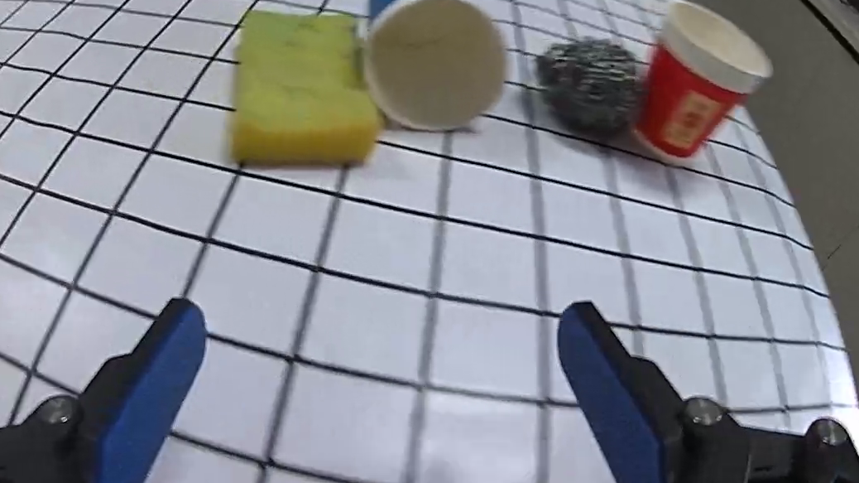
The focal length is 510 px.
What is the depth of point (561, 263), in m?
0.200
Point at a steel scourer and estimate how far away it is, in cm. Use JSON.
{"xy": [590, 86], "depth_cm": 24.0}
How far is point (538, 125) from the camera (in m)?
0.261
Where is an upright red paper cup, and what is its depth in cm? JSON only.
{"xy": [698, 94], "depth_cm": 22.2}
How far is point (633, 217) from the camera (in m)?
0.225
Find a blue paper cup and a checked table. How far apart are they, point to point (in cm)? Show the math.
Blue paper cup: at (433, 65), depth: about 22.4 cm
Checked table: at (60, 70), depth: about 24.2 cm
Offset across the image: about 20.3 cm
Depth offset = 24.2 - 22.4 = 1.8 cm
Distance = sqrt(offset across the image^2 + depth offset^2) = sqrt(20.3^2 + 1.8^2) = 20.4 cm
